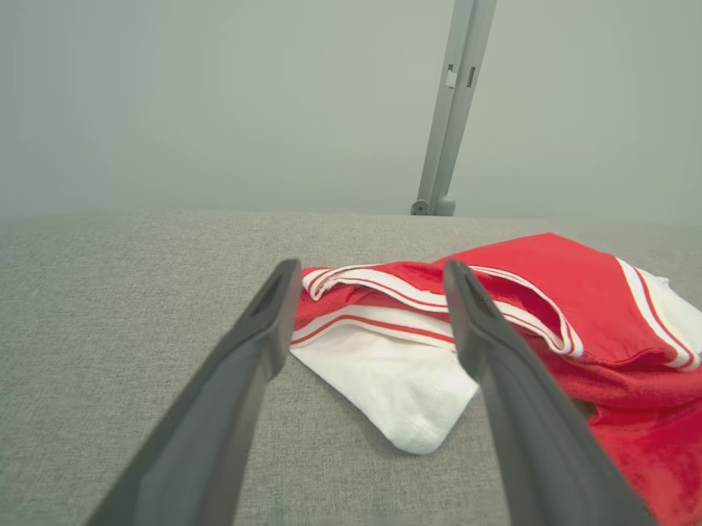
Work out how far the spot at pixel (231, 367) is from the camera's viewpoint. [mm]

72 millimetres

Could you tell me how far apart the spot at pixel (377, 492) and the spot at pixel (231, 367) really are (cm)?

14.8 centimetres

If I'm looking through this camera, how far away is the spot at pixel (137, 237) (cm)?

34.2 centimetres

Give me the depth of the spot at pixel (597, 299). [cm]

23.4 centimetres

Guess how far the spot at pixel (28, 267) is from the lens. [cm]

29.9 centimetres

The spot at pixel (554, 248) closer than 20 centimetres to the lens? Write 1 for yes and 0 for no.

0

